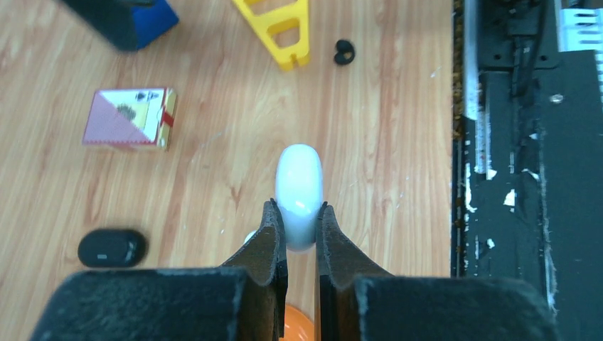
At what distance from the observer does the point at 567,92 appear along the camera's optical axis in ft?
0.93

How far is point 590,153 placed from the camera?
0.27 meters

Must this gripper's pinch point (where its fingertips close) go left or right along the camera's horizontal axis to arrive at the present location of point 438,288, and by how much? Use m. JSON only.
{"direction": "right", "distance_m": 0.016}

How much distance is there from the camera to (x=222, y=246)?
29.6cm

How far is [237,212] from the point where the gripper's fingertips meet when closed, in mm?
169

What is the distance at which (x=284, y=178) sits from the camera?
0.14 m

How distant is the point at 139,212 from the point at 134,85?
15.3 cm

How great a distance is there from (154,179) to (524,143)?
365mm

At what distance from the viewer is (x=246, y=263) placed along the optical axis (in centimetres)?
7.9

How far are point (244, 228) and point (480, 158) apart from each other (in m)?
0.23

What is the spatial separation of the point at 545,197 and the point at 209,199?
308 millimetres

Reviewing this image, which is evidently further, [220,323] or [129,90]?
[129,90]

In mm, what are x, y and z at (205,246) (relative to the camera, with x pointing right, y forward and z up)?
(-98, 298, -72)

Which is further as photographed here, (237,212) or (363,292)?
(237,212)

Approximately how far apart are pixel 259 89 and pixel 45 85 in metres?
0.28

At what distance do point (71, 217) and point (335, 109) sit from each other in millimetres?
304

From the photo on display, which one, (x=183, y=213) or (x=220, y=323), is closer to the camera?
(x=220, y=323)

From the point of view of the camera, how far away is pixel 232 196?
307 millimetres

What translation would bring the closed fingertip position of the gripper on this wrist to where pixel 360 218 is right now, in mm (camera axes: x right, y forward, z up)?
(51, 135, -24)

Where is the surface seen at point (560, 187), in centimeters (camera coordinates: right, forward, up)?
(22.0, 26.4, -1.3)

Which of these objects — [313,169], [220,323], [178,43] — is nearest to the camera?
[220,323]

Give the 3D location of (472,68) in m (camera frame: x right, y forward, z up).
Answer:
(0.167, 0.308, 0.106)

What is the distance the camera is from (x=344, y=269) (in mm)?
75

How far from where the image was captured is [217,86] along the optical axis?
342 mm

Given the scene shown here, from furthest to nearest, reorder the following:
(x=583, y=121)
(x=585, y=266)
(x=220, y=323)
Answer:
(x=583, y=121) → (x=585, y=266) → (x=220, y=323)

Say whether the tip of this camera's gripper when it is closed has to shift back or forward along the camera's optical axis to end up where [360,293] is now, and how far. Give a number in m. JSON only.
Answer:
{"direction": "back", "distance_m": 0.113}

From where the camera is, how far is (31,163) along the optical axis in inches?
13.87
